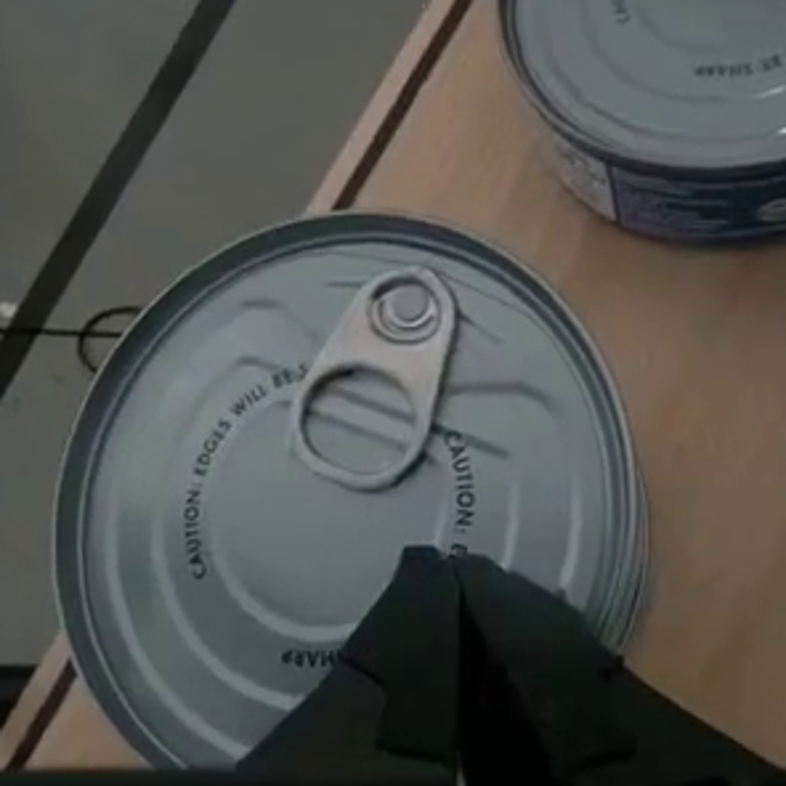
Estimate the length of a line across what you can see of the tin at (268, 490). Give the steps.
Physical span ≈ 8.7 cm
Endpoints: (57, 553), (615, 388)
Span in pixels = √((615 - 57)² + (553 - 388)²) = 582 px
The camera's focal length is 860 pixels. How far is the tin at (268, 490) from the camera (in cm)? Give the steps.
Depth = focal length × physical span / span in pixels = 860 × 8.7 / 582 = 12.9 cm
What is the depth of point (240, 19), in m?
1.433
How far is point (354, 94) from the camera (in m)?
1.317
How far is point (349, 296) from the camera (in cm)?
12.8
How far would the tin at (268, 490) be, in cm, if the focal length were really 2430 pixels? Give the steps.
Depth = focal length × physical span / span in pixels = 2430 × 8.7 / 582 = 36.3 cm
